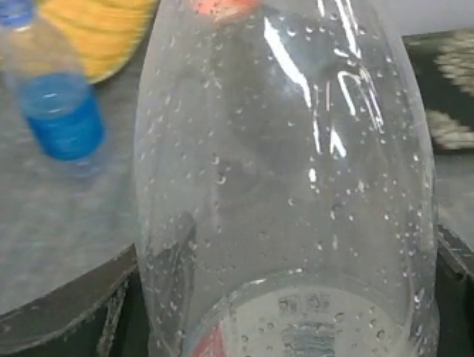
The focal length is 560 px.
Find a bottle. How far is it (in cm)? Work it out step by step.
Pixel: (50, 87)
Edges: (14, 96), (80, 62)
Size in the image = sqrt((80 - 14)^2 + (96 - 62)^2) = 74 px
Actual size ≈ 6.4 cm
Depth = focal length * actual size / size in the image = 560 * 6.4 / 74 = 48.4 cm
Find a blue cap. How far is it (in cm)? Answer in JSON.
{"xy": [12, 4], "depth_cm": 43.1}
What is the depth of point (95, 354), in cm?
8.1
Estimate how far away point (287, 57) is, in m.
0.080
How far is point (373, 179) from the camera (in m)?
0.085
